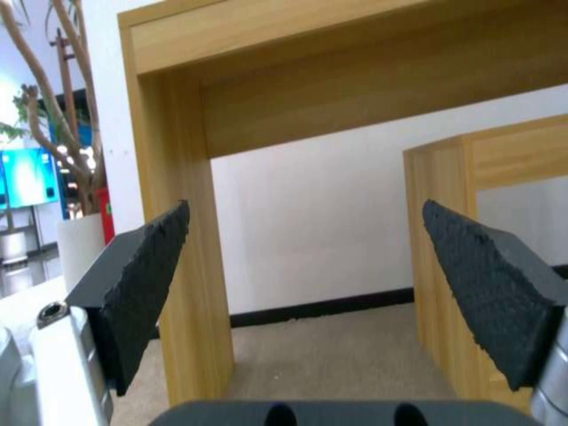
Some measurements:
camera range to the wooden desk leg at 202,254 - 79.9 cm
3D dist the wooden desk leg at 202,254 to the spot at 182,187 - 16.2 cm
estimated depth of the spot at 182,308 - 65.2 cm
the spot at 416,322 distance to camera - 98.0 cm
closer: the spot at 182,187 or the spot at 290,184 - the spot at 182,187
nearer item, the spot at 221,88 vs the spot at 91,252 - the spot at 221,88
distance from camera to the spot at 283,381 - 82.5 cm
